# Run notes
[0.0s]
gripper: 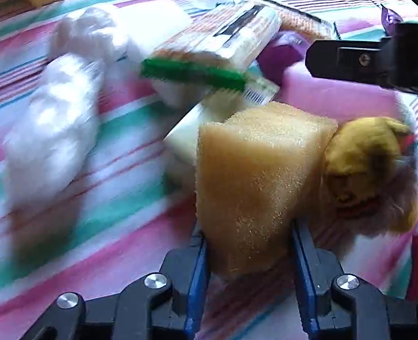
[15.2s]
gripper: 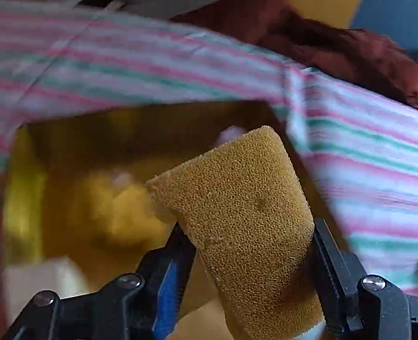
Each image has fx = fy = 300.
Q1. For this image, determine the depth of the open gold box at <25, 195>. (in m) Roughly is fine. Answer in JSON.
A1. {"result_m": 0.26}

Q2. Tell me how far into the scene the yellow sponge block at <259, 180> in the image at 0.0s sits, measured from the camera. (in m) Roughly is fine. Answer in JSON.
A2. {"result_m": 0.09}

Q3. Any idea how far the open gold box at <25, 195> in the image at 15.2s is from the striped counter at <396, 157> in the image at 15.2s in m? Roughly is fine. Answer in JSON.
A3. {"result_m": 0.49}

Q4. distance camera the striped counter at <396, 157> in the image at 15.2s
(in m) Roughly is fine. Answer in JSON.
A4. {"result_m": 0.39}

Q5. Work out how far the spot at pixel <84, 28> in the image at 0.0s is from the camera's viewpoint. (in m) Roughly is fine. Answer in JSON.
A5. {"result_m": 0.15}

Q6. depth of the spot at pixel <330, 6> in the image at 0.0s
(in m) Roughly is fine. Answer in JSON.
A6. {"result_m": 0.31}

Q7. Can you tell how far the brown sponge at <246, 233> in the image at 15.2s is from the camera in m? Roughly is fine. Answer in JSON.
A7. {"result_m": 0.10}

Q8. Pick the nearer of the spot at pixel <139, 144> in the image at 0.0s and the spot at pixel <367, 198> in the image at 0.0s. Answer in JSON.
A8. {"result": "spot at pixel <367, 198> in the image at 0.0s"}

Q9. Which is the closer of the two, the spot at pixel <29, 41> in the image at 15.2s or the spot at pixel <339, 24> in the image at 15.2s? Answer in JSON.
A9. {"result": "spot at pixel <29, 41> in the image at 15.2s"}

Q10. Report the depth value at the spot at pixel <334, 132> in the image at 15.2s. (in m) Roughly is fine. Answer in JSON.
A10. {"result_m": 0.38}

